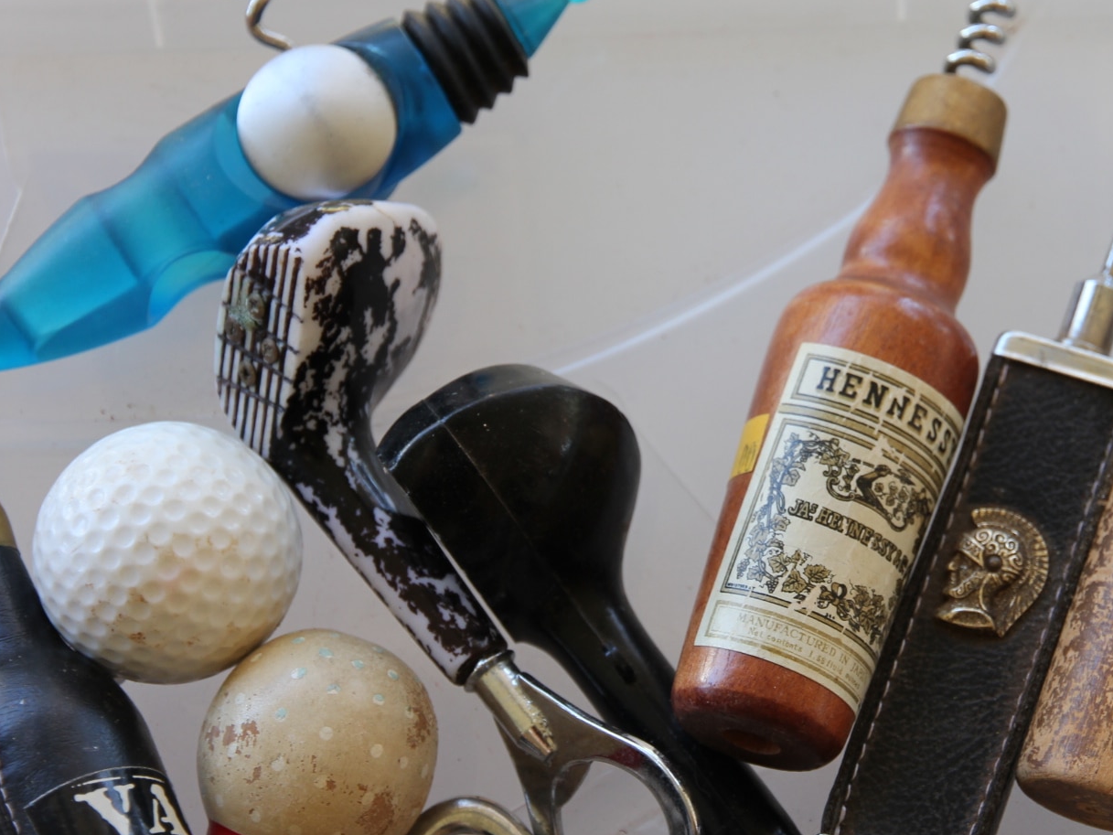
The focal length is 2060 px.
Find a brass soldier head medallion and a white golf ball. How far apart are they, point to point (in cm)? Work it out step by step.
Brass soldier head medallion: at (995, 571), depth ~ 33.4 cm
White golf ball: at (168, 551), depth ~ 30.9 cm
Offset in the image plane ~ 12.7 cm
Depth offset = 33.4 - 30.9 = 2.5 cm
Straight-line distance = sqrt(offset in the image plane**2 + depth offset**2) = sqrt(12.7**2 + 2.5**2) = 12.9 cm
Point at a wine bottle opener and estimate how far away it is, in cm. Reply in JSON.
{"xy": [995, 582], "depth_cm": 33.4}
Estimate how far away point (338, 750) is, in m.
0.307
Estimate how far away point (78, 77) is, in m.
0.403
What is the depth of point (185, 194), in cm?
36.0
